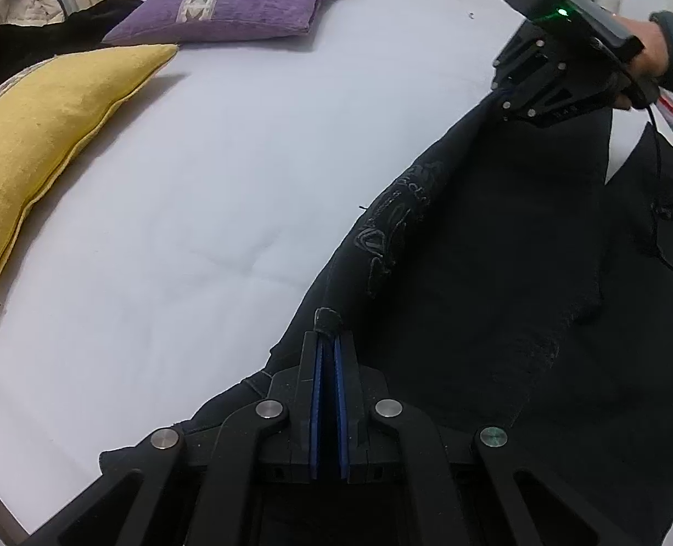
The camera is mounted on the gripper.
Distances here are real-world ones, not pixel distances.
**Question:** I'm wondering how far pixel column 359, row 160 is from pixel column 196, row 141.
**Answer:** 6.8 inches

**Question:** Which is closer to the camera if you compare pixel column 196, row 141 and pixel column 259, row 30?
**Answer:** Pixel column 196, row 141

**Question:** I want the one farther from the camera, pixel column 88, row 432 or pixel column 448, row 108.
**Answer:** Pixel column 448, row 108

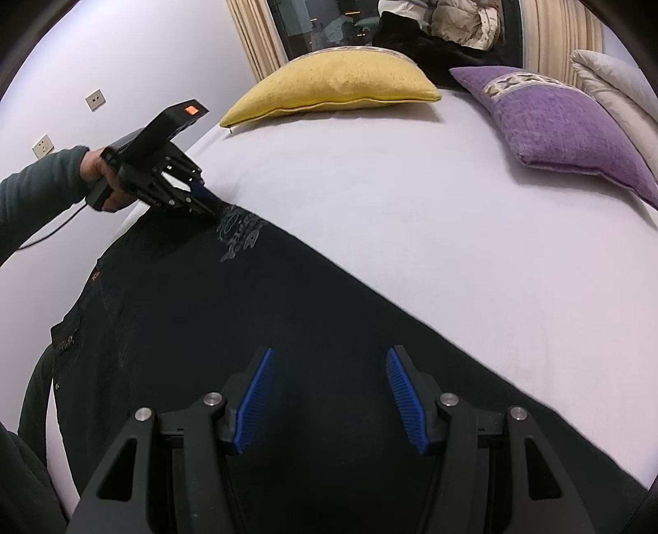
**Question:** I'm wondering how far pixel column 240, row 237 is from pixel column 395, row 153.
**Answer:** 8.7 inches

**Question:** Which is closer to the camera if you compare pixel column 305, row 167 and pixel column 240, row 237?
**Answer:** Pixel column 240, row 237

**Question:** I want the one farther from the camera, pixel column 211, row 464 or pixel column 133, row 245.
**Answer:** Pixel column 133, row 245

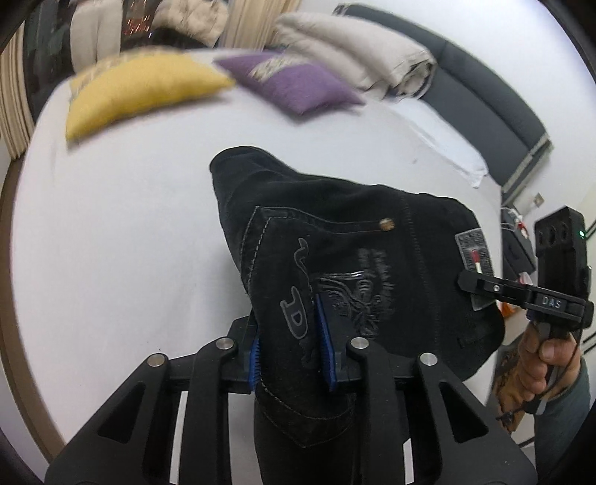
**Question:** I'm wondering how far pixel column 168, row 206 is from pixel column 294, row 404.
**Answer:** 9.1 inches

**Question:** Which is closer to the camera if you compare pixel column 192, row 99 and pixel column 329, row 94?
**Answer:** Pixel column 192, row 99

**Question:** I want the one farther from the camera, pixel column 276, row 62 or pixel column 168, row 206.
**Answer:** Pixel column 276, row 62

